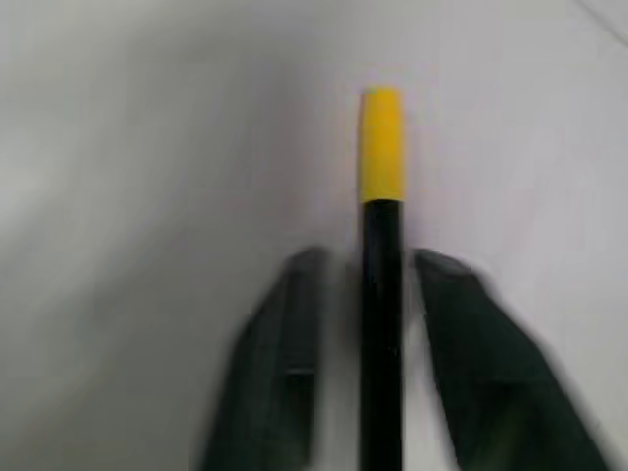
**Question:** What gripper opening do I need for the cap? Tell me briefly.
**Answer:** It measures about 0.013 meters.

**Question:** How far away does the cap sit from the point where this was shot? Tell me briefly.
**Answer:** Depth: 0.105 meters.

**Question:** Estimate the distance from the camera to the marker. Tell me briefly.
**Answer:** Somewhere near 0.090 meters.

